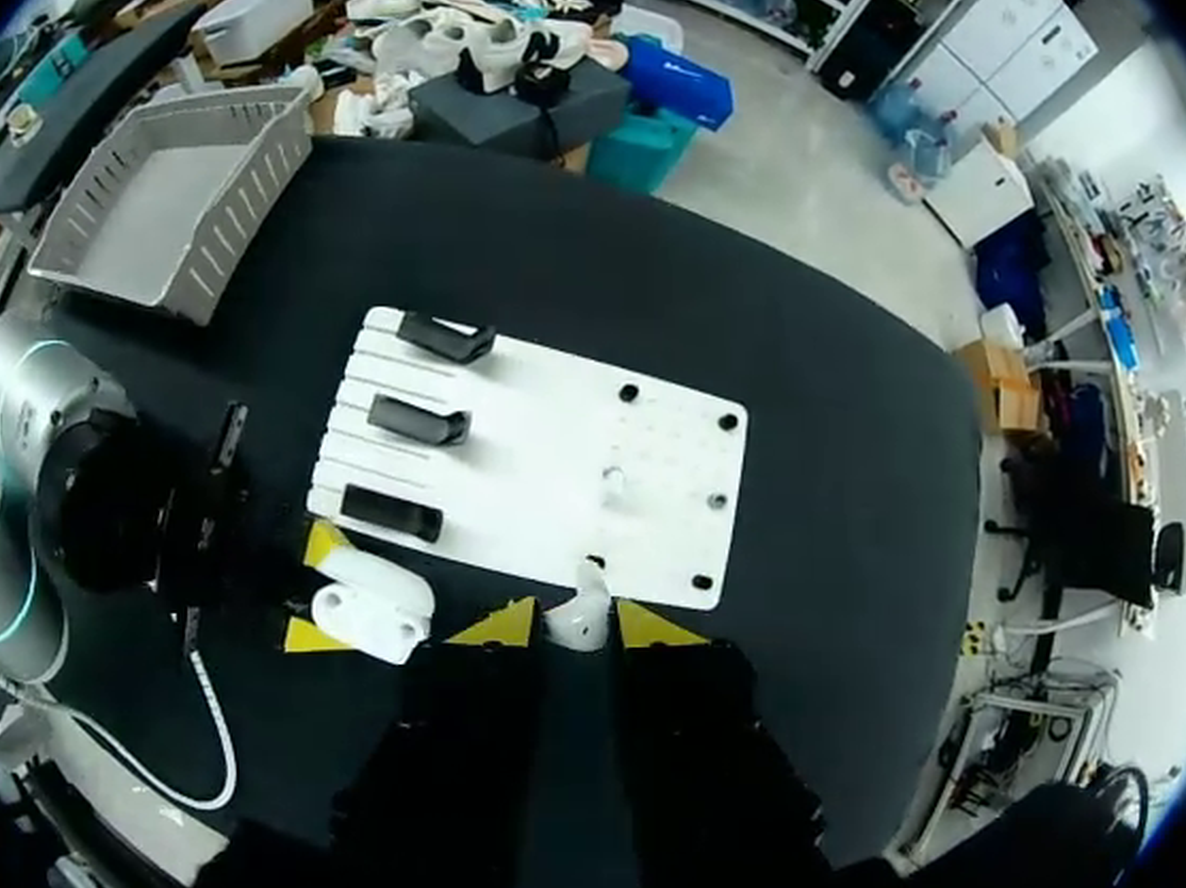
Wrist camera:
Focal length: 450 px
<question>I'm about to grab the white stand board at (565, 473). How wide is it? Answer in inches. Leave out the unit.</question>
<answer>6.2</answer>
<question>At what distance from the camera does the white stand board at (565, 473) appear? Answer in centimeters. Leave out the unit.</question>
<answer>30.1</answer>
